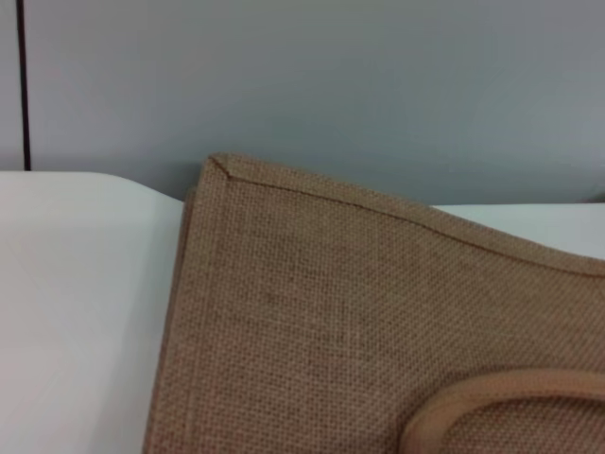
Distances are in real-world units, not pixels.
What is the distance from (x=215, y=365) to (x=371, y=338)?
7.4 centimetres

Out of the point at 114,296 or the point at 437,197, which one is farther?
the point at 437,197

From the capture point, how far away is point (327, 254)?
28.6cm

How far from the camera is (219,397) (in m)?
0.23

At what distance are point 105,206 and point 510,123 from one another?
0.23 metres

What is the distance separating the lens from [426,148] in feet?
1.10

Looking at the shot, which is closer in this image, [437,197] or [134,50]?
[134,50]

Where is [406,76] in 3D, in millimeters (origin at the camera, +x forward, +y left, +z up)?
(294, -56, 78)

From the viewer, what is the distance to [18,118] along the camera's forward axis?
26.5 cm

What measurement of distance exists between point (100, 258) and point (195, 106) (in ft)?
0.28

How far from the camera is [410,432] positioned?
0.23 meters

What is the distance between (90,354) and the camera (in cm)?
23.1

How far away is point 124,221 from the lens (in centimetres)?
27.5

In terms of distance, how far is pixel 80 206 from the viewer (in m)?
0.27

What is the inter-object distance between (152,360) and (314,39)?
0.16 meters

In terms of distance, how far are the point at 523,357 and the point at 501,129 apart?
0.13m

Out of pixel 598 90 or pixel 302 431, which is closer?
pixel 302 431

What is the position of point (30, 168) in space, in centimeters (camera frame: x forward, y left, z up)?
(28.7, 13.1, 3.0)

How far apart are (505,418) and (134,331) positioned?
0.17m

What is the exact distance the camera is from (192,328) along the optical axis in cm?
23.8

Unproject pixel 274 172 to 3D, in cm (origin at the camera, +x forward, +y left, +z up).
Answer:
(30.2, 1.1, 3.0)
